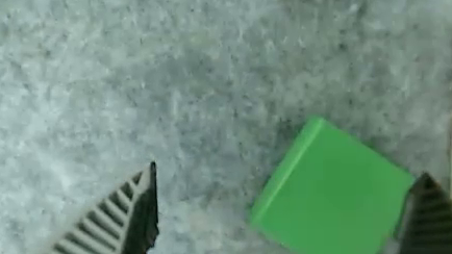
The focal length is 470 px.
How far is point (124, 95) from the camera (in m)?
0.122
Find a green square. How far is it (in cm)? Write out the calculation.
Position in the image: (331, 200)
Opposite edges: (279, 166), (388, 237)
Span in the image = √((388 − 279)² + (237 − 166)²) = 130 px
Physical span ≈ 3.4 cm
Distance from the camera = focal length × physical span / span in the image = 470 × 3.4 / 130 = 12.3 cm
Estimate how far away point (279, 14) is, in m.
0.121
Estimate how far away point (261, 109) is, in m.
0.124
